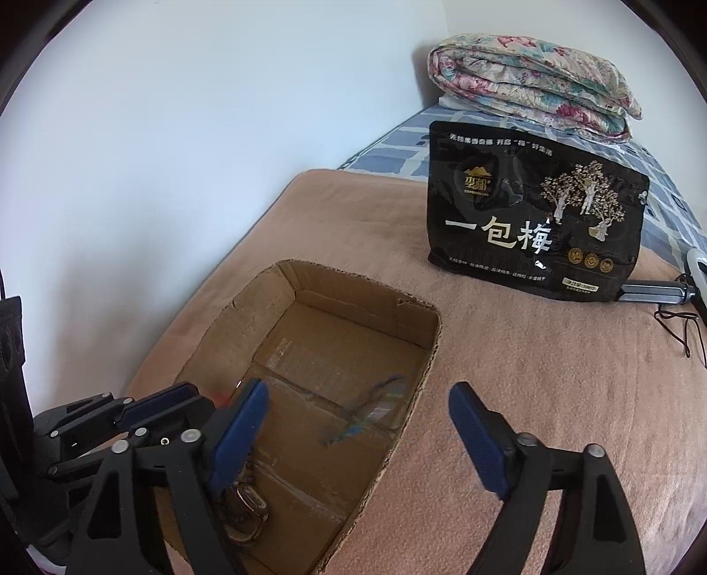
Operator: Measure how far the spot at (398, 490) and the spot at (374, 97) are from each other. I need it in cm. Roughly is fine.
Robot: Close to 77 cm.
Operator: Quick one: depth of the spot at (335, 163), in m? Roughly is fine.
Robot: 0.53 m or so.
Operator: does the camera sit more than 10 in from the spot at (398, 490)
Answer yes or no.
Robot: no
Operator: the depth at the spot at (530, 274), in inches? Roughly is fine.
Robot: That's 9 in.
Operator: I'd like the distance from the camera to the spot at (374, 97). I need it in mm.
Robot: The camera is 539 mm from the spot at (374, 97).
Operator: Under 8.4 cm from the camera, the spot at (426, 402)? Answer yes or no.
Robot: no
